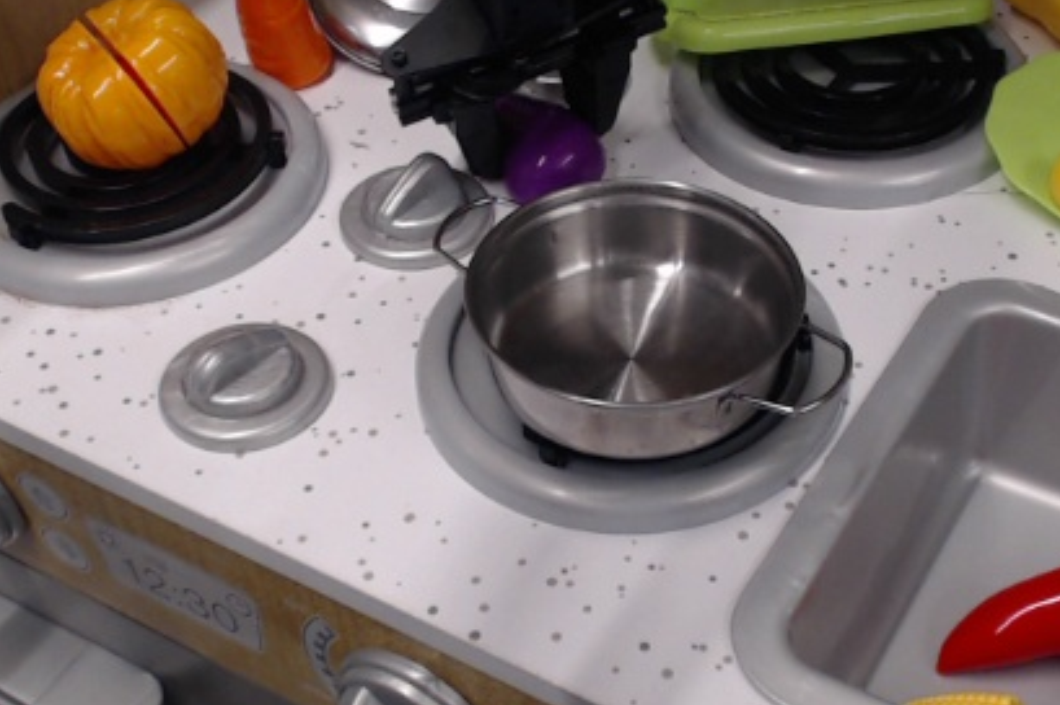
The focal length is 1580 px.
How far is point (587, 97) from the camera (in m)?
0.570
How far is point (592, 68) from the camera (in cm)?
55.1
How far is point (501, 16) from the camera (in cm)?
50.6
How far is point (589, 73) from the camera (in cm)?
55.6
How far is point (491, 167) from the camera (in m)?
0.564
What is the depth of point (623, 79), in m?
0.556
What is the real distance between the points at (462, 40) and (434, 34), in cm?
1.0
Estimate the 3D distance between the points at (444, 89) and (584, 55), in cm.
5.4
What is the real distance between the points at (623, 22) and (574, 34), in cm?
1.8
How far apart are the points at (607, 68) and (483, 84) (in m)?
0.045
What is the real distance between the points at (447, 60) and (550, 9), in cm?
3.8
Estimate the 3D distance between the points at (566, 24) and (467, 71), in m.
0.037
